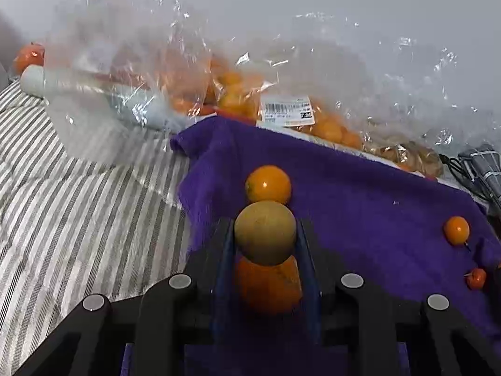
Do you know how wide the yellow-brown round fruit seen at (265, 226) is? -> 24 mm
Let me check the distance from the yellow-brown round fruit seen at (265, 226) to the purple towel seen at (381, 216). -> 196 mm
Range to the purple towel seen at (381, 216)? -> 263 mm
